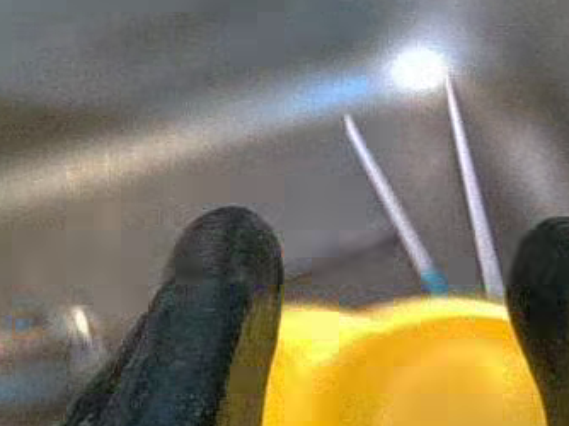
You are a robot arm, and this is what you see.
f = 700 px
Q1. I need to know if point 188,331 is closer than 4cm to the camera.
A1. No

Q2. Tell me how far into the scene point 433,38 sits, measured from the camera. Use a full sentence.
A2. The distance from the camera to point 433,38 comes out to 30.2cm.

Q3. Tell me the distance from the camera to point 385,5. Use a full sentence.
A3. The camera depth at point 385,5 is 29.2cm.

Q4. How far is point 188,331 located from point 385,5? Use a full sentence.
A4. The 3D distance between point 188,331 and point 385,5 comes to 25.1cm.

